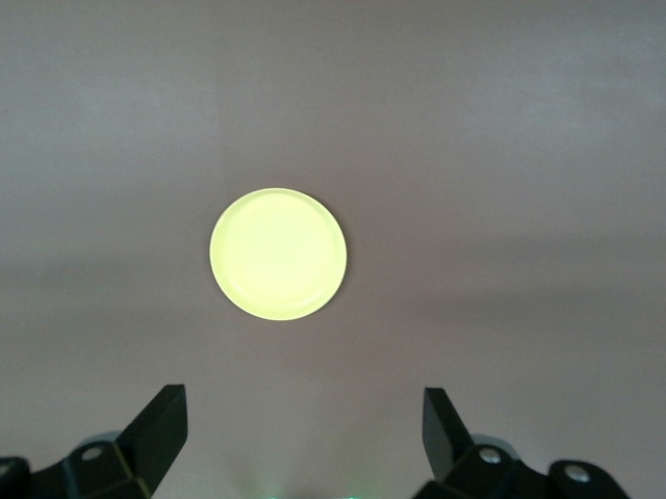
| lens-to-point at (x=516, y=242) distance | 559 millimeters |
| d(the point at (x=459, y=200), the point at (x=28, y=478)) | 523 millimeters |
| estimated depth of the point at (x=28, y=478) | 103 millimeters |
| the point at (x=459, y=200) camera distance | 546 millimeters |
